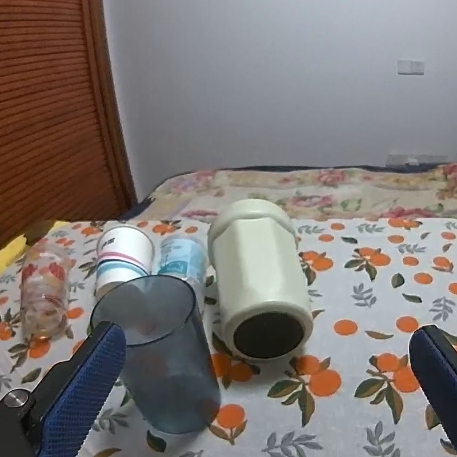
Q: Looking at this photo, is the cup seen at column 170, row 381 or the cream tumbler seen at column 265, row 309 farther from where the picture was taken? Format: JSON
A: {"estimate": "cream tumbler"}
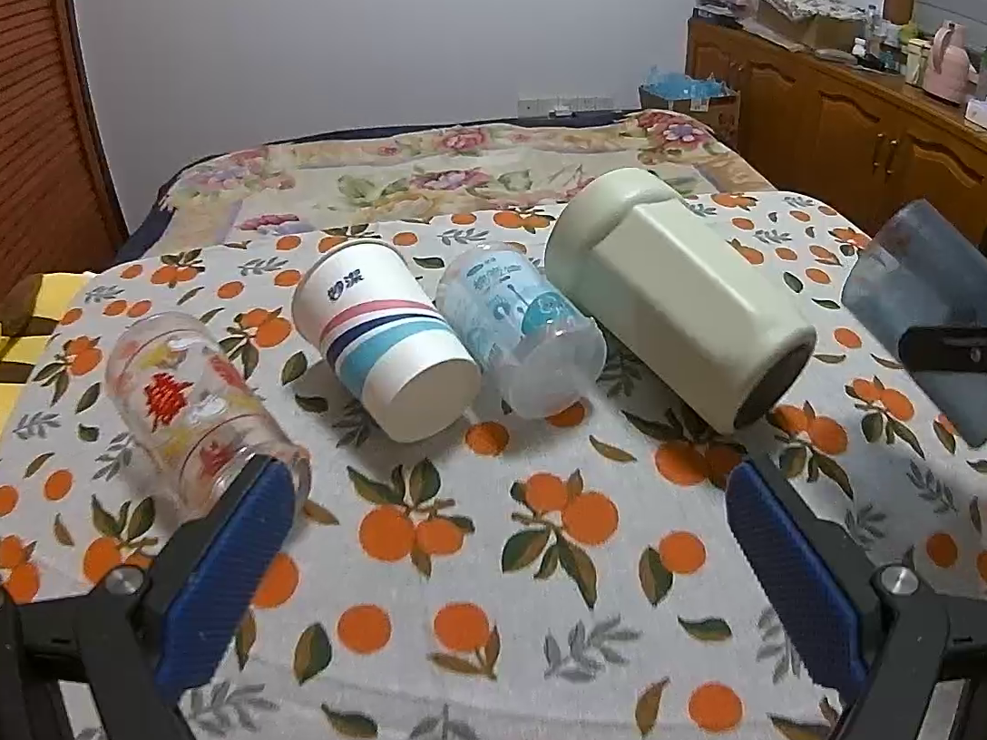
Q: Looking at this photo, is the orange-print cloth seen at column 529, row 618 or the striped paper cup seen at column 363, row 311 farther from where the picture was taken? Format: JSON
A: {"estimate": "striped paper cup"}
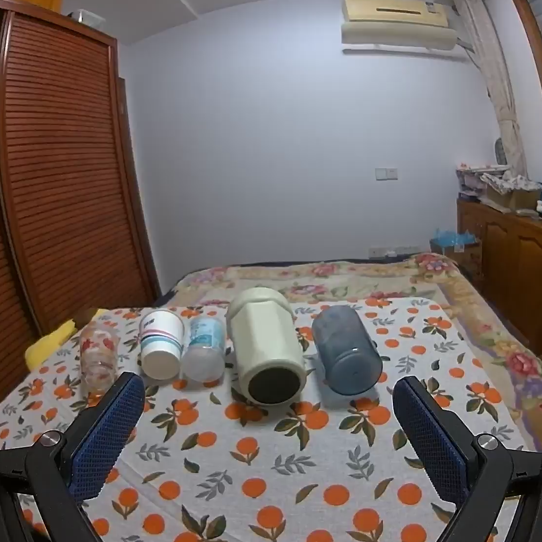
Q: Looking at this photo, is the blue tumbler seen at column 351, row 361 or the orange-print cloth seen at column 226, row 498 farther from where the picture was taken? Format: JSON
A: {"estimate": "blue tumbler"}
